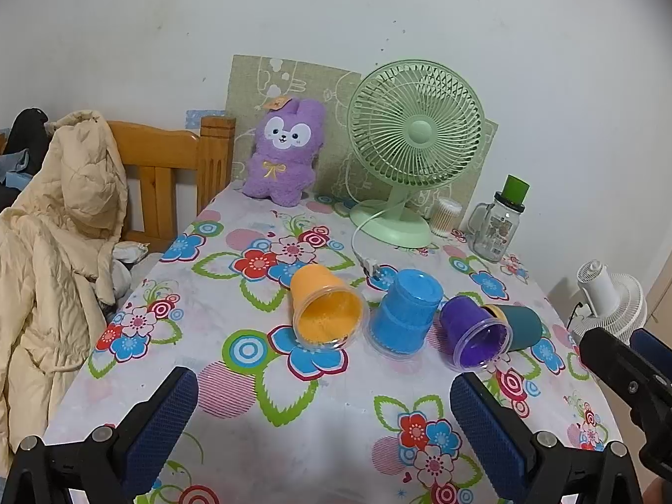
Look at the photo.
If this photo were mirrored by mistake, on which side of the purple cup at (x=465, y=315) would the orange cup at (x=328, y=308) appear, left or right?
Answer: Right
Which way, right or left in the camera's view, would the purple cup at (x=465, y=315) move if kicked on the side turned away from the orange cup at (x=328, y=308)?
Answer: Left
